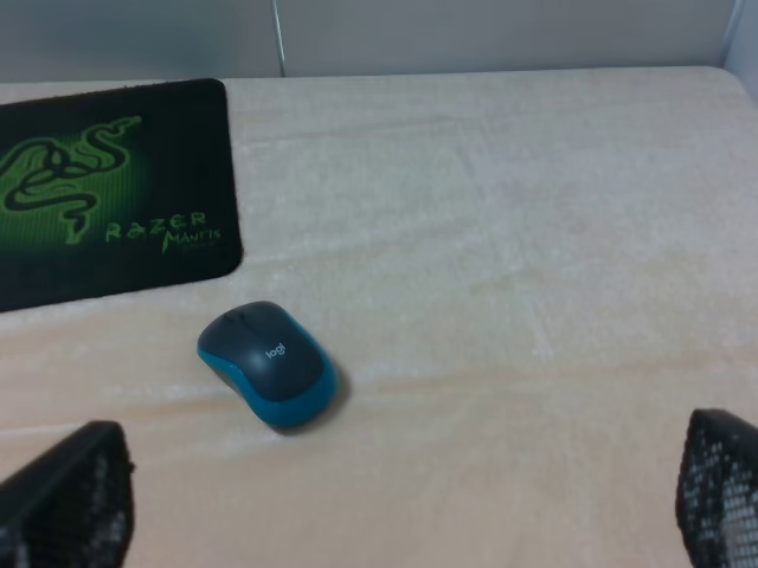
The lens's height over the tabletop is 13.8 inches.
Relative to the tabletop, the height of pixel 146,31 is 1.9 inches.
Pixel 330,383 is 0.8 inches above the tabletop.
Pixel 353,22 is 1.9 inches above the tabletop.
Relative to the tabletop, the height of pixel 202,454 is 0.0 inches.
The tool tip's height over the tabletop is 9.5 inches.
